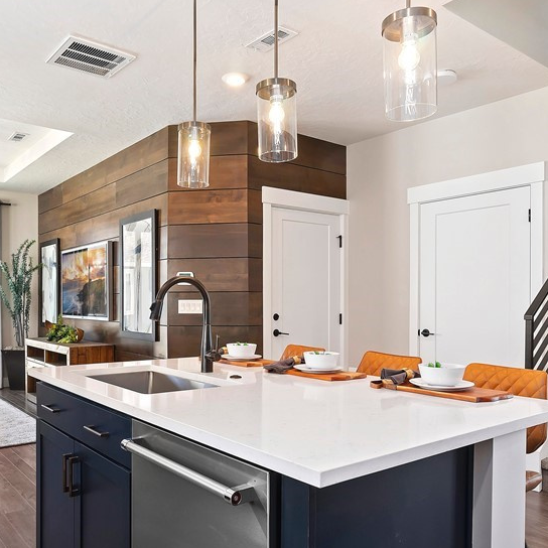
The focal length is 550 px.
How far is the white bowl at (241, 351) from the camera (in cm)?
269.1
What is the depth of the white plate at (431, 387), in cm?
173.7
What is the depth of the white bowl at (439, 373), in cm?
173.2
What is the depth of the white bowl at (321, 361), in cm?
222.7
